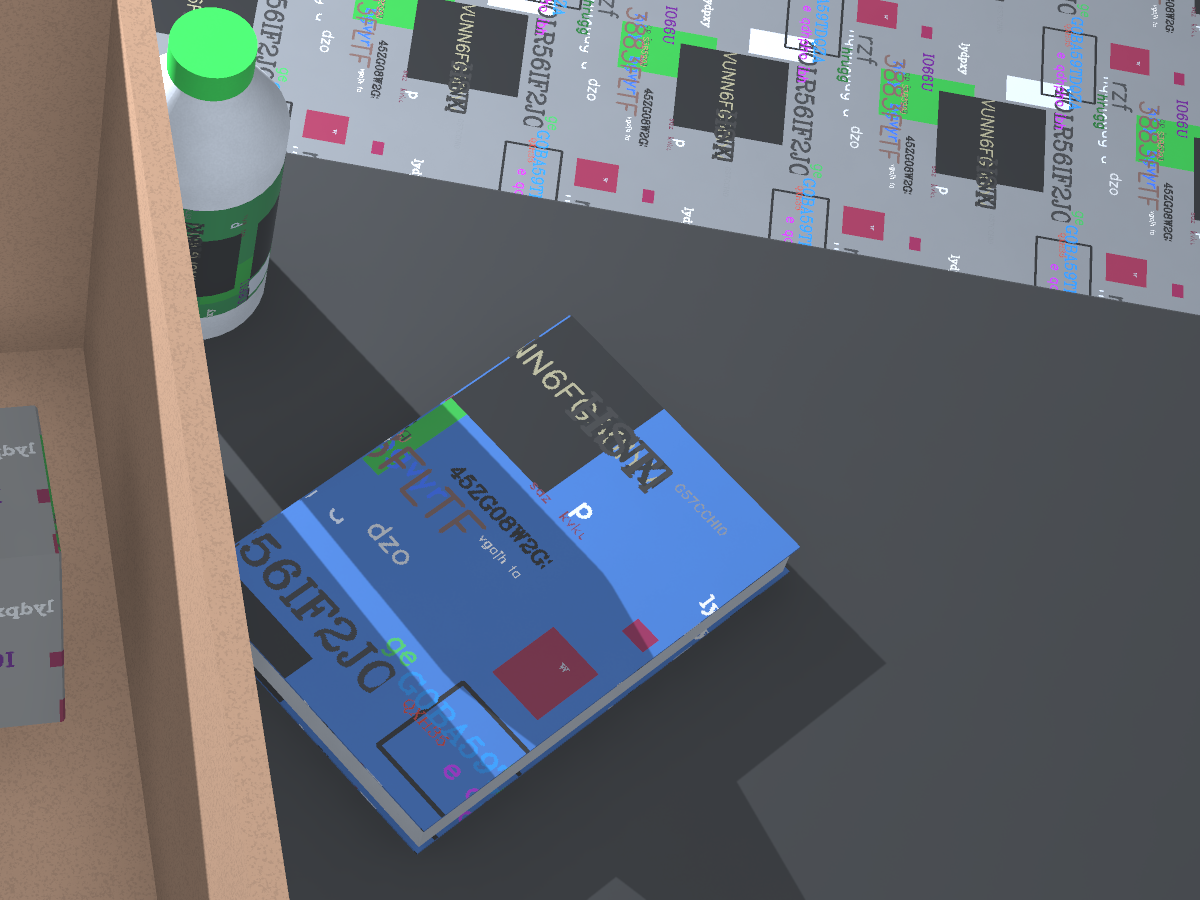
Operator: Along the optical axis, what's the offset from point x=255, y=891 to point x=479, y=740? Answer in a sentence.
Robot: The additional distance from the camera to point x=479, y=740, beyond point x=255, y=891, is 0.26 meters.
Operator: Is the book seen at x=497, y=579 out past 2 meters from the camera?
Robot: No.
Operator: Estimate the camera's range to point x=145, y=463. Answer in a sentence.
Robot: Seen from the camera, point x=145, y=463 lies at a depth of 1.11 meters.
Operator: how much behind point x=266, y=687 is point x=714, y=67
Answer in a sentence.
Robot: The depth of point x=714, y=67 exceeds that of point x=266, y=687 by 1.12 meters.
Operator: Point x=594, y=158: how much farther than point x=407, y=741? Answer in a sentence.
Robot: Point x=594, y=158 is farther from the camera than point x=407, y=741 by 1.08 meters.
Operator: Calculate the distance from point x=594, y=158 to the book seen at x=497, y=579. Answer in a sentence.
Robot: The distance from point x=594, y=158 to the book seen at x=497, y=579 is 1.07 meters.
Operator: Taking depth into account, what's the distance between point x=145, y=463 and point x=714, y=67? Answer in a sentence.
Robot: The distance of point x=145, y=463 from point x=714, y=67 is about 1.27 meters.
